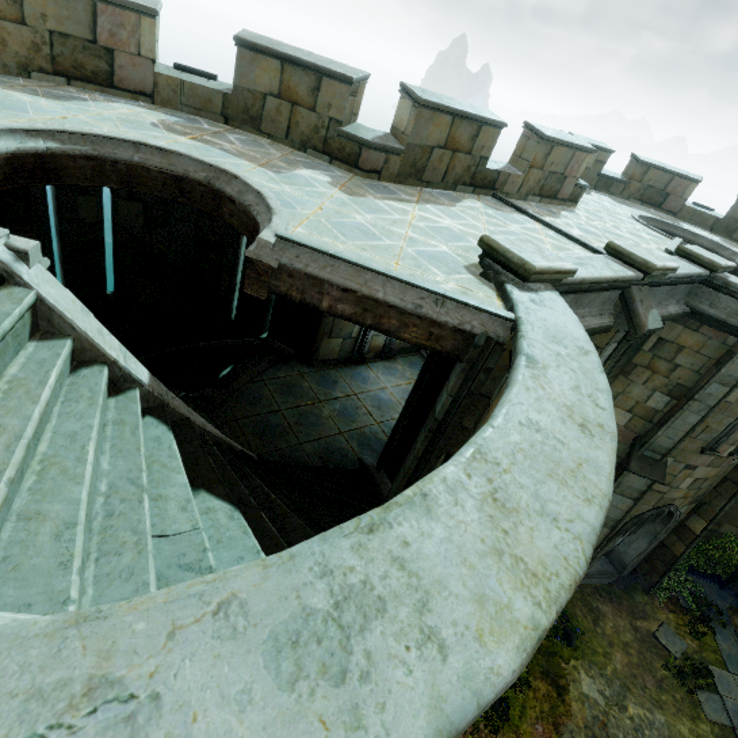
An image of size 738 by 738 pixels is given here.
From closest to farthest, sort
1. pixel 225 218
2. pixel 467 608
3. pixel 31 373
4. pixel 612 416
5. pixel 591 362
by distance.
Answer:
pixel 467 608 → pixel 31 373 → pixel 612 416 → pixel 591 362 → pixel 225 218

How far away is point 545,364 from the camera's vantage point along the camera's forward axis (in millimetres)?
3795

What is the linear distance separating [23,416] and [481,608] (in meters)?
2.74

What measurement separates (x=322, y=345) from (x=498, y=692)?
28.4ft

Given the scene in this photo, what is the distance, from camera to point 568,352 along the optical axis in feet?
13.5

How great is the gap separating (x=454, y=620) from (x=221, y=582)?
3.07 feet

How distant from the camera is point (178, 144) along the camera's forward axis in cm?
609

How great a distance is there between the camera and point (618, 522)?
12.8 meters

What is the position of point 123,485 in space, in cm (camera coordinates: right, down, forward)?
(-172, 81, 301)

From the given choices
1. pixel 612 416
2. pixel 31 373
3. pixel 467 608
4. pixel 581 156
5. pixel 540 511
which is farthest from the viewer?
pixel 581 156

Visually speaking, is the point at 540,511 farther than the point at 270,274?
No

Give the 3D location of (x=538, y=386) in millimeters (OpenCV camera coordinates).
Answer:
(1324, 127, 3474)

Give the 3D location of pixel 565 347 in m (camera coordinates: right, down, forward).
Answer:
(1.86, -0.22, 4.20)

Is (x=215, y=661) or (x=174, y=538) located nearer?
(x=215, y=661)

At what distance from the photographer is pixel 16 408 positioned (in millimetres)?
2586

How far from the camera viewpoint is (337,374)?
408 inches

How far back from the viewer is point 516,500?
8.02 ft

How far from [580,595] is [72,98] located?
736 inches

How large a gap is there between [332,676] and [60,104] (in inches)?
310

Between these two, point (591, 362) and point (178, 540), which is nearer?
point (178, 540)

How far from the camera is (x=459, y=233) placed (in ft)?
21.9

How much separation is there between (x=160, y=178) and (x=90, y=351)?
358 centimetres

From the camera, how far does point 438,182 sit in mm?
8592
